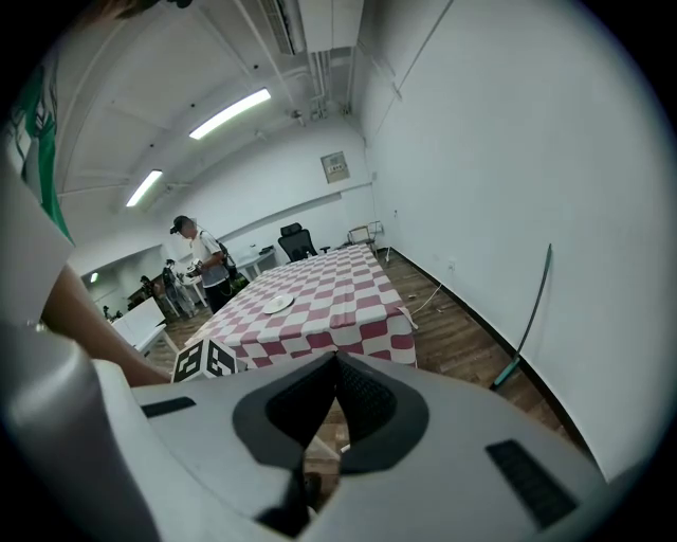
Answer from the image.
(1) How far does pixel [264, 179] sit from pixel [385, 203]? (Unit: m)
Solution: 2.292 m
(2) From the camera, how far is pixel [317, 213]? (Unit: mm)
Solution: 2934 mm
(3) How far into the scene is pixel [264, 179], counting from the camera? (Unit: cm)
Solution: 260.6 cm
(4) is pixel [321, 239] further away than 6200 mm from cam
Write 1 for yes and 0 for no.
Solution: 0
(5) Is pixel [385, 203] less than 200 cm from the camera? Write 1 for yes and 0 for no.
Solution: 0
